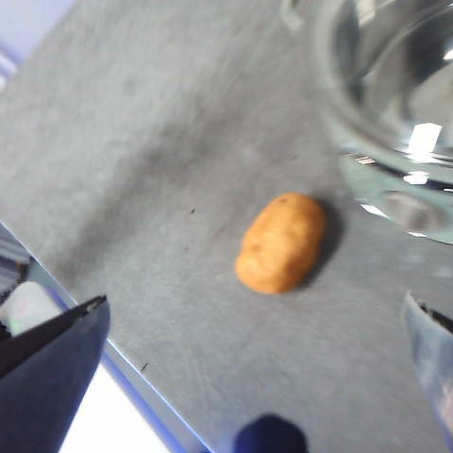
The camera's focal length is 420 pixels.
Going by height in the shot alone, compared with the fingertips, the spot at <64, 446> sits lower.
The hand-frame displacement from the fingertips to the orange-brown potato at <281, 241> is 1.4 cm to the right, 6.2 cm down and 19.6 cm forward.
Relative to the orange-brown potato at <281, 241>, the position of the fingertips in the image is lower.
